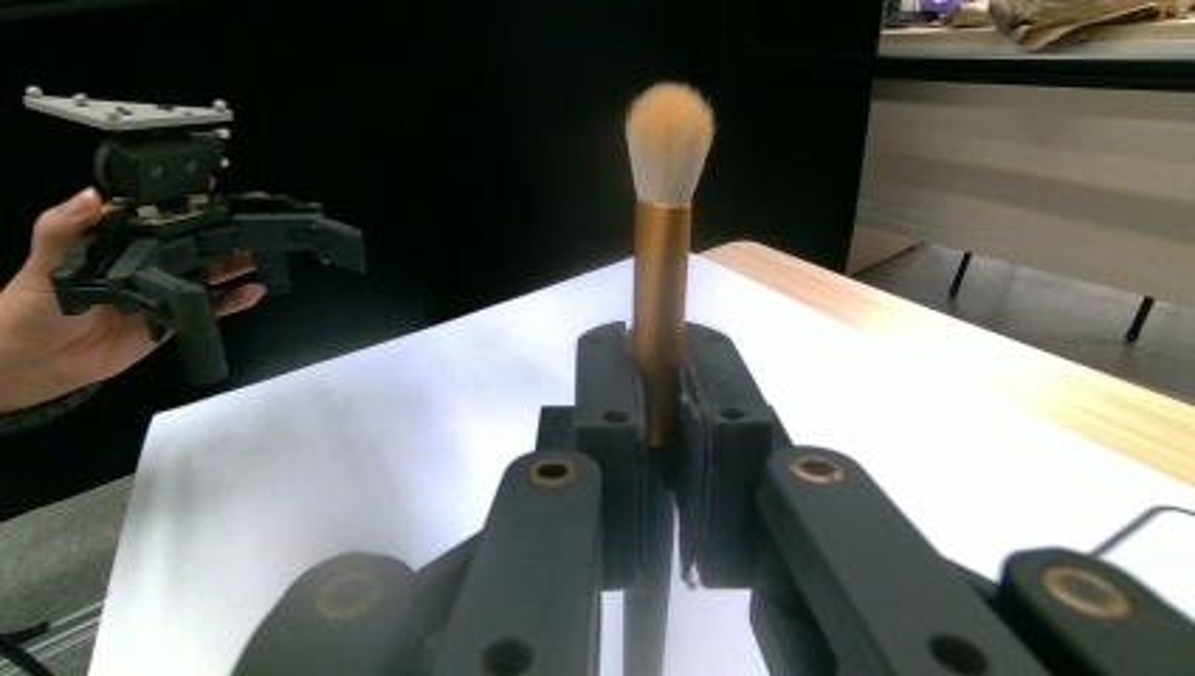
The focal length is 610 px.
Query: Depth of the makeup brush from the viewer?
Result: Maybe 7.8 cm.
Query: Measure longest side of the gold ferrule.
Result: It measures roughly 3.5 cm.
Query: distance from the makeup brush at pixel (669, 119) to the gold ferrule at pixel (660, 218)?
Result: Around 1.2 cm, point to point.
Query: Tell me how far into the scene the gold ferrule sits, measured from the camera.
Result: Looks like 8.1 cm.
